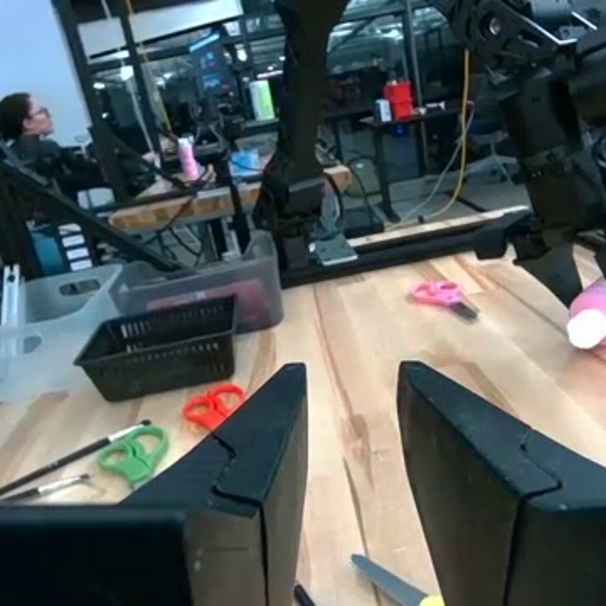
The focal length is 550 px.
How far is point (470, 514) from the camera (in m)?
0.071
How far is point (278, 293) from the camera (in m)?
0.634
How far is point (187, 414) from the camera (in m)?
0.479
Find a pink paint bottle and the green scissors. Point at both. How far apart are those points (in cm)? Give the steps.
Pink paint bottle: at (600, 325), depth ≈ 44.5 cm
Green scissors: at (128, 460), depth ≈ 42.6 cm
Offset in the image plane ≈ 39.4 cm
Depth offset = 44.5 − 42.6 = 1.9 cm
Distance = √(offset in the image plane² + depth offset²) = √(39.4² + 1.9²) = 39.4 cm
